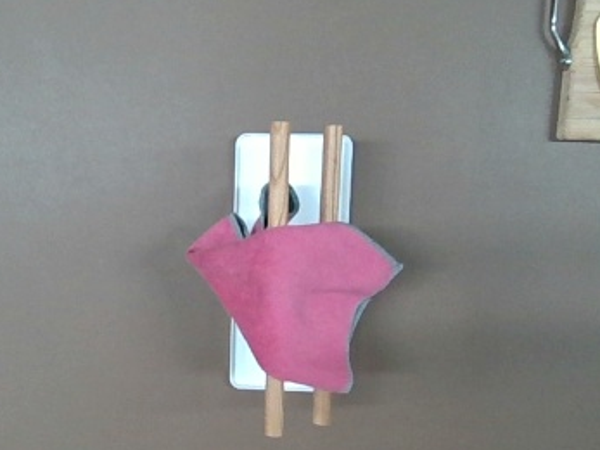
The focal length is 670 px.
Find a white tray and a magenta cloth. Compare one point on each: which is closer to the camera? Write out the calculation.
White tray: at (253, 146), depth ≈ 60.5 cm
Magenta cloth: at (296, 288), depth ≈ 51.4 cm
Comparison: 51.4 < 60.5
Closer: magenta cloth
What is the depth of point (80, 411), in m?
0.669
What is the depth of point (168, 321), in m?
0.651
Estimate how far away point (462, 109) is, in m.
0.608
